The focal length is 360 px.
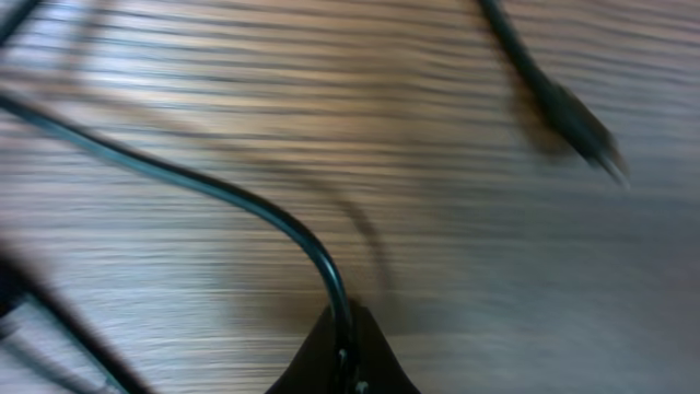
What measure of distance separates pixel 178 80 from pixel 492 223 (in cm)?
8.4

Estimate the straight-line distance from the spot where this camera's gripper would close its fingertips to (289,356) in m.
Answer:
0.021

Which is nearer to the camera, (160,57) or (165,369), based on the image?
(160,57)

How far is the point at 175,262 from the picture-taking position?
0.089 meters

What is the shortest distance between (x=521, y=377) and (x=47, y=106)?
0.483 feet

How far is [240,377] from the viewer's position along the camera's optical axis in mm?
101

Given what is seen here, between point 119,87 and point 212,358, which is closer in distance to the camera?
point 119,87

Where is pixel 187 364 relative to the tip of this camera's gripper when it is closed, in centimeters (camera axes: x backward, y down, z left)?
(-0.3, 1.3, 4.4)

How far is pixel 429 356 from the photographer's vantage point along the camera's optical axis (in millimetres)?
106

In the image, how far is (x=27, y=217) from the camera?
0.267 feet

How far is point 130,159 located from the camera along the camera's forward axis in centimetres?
8.0

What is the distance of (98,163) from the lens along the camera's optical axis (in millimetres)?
80

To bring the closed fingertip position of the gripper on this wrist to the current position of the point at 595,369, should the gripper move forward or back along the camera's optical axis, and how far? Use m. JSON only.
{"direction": "forward", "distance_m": 0.020}

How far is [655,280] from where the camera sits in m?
0.108

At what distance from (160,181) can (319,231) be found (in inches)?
1.56

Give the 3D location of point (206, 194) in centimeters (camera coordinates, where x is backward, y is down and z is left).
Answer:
(-8.5, -0.1, 3.4)

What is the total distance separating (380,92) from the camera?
8.2 centimetres

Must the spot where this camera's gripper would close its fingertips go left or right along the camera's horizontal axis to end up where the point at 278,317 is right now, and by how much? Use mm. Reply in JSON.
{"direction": "left", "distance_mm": 19}

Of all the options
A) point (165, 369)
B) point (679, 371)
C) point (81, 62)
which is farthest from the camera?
point (679, 371)

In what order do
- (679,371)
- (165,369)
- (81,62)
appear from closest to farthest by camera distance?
(81,62) < (165,369) < (679,371)

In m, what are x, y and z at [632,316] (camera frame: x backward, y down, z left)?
(-0.111, 0.038, -0.089)

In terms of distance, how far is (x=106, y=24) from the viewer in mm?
72

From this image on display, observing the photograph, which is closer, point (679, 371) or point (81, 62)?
point (81, 62)

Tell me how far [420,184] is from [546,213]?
0.037m

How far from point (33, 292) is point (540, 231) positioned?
0.434ft

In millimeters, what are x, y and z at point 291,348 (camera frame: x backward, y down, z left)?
(-100, 42, 17)

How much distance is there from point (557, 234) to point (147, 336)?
0.116m
